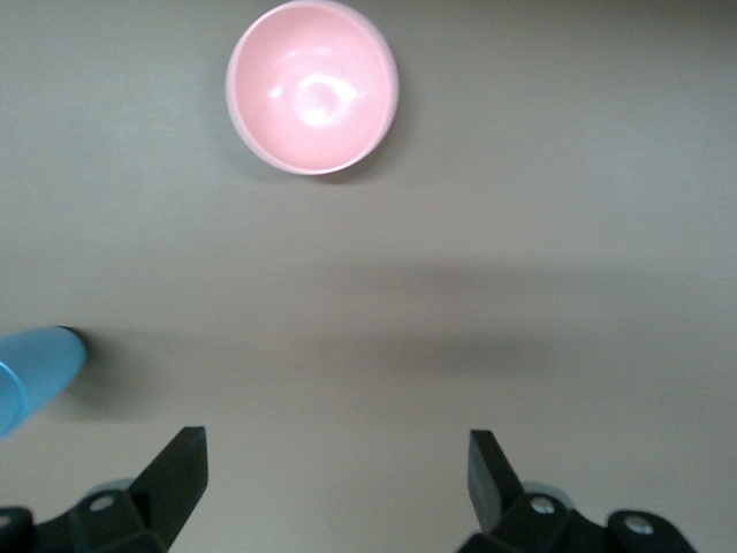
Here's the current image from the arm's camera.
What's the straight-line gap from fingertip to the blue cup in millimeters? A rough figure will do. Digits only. 361
